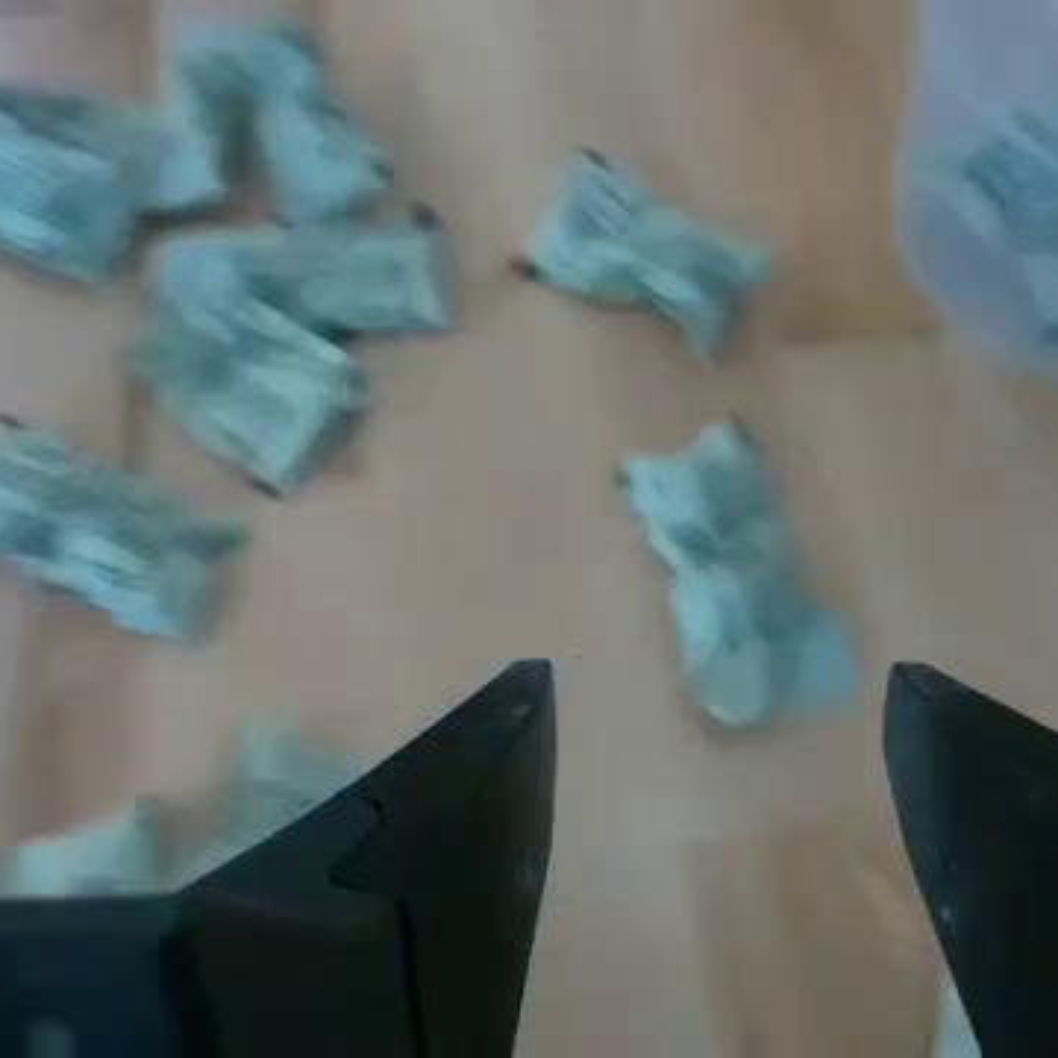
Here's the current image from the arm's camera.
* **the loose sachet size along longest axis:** 5.2 centimetres.
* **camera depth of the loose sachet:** 16.9 centimetres.
